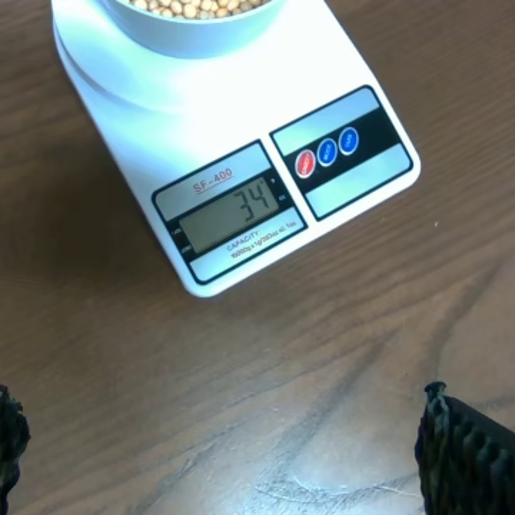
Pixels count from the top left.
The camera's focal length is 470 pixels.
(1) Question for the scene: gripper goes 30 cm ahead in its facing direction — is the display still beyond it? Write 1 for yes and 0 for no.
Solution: 0
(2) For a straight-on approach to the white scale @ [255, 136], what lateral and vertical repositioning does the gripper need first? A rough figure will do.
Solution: 2 cm right / 2 cm up.
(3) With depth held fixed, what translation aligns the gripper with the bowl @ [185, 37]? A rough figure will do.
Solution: 2 cm left / 7 cm up.
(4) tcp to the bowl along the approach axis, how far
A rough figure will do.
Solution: 16 cm.
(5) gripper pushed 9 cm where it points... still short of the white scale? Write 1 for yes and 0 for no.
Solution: 1
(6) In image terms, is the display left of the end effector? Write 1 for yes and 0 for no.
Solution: 0
